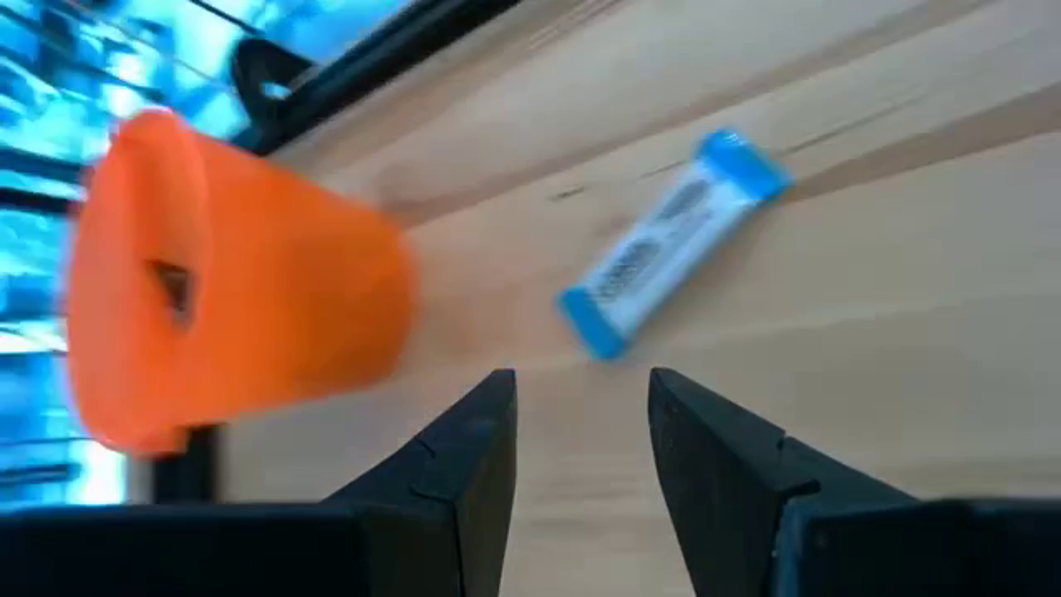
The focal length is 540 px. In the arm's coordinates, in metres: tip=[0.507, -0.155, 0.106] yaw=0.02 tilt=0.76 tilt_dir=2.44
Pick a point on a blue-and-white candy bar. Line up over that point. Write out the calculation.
Blue-and-white candy bar: pixel (667, 264)
Spot straight below the gripper: (742, 379)
Offset right in the image ≈ -0.024 m
Offset up in the image ≈ 0.043 m
Image right, in the arm's axes = (cos(yaw), sin(yaw)) = (cos(0.02), sin(0.02)) = (1.000, 0.020)
Image up, in the arm's axes = (-sin(yaw), cos(yaw)) = (-0.020, 1.000)
Move = offset right * image right + offset up * image up = -0.024 * (1.000, 0.020) + 0.043 * (-0.020, 1.000) = (-0.025, 0.043) m
New position = tip + move = (0.507, -0.155) + (-0.025, 0.043) = (0.482, -0.112) m
Distance to move = sqrt((-0.025)^2 + 0.043^2) = 0.050 m
Lined up to begin with (within 0.02 m)? 0.050 >= 0.02, so no
